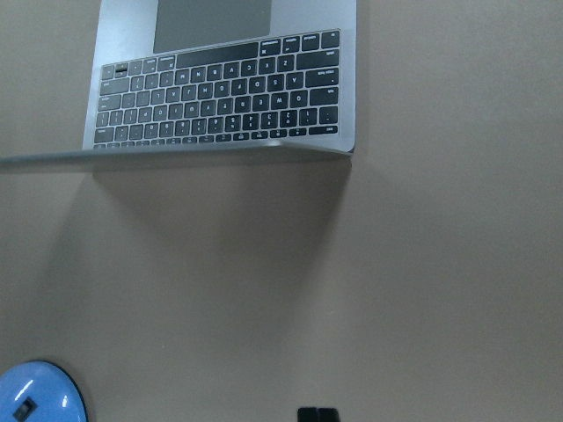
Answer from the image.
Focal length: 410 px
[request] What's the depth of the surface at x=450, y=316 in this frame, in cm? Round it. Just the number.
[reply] 32
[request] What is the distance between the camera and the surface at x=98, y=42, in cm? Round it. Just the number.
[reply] 48
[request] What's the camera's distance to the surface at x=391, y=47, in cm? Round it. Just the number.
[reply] 37
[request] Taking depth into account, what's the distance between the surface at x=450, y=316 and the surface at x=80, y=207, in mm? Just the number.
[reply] 394
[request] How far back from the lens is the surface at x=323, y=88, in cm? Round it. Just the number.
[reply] 38
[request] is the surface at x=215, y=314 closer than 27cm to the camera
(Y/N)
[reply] N
